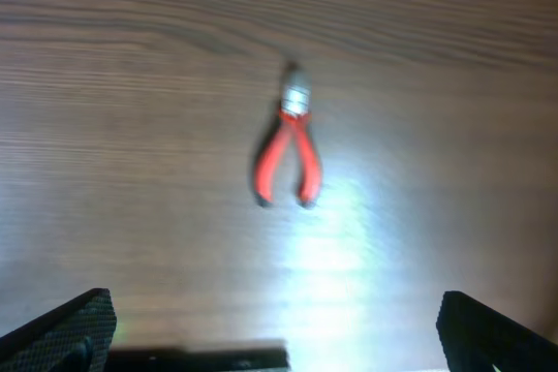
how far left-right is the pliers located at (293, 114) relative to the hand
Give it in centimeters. Estimate: 1.2 centimeters to the right.
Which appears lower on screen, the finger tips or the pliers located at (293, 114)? In the image, the finger tips appear lower than the pliers located at (293, 114).
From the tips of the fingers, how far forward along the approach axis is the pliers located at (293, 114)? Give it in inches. Still 6.8 inches.
